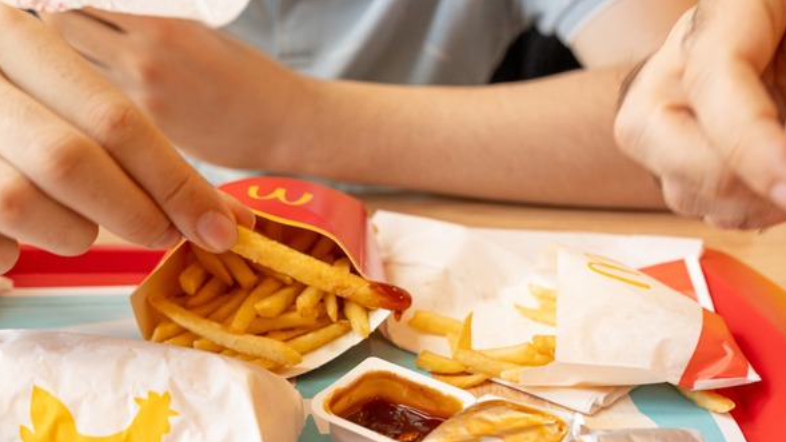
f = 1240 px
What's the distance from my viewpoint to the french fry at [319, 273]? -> ~50.9 centimetres
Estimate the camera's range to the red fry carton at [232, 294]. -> ~53.7 centimetres
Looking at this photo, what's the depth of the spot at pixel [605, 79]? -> ~66.7 centimetres
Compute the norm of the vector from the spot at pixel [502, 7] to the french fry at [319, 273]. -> ~32.3 centimetres
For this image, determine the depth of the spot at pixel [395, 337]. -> ~54.9 centimetres
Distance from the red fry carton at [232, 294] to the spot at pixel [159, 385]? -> ~10.5 centimetres
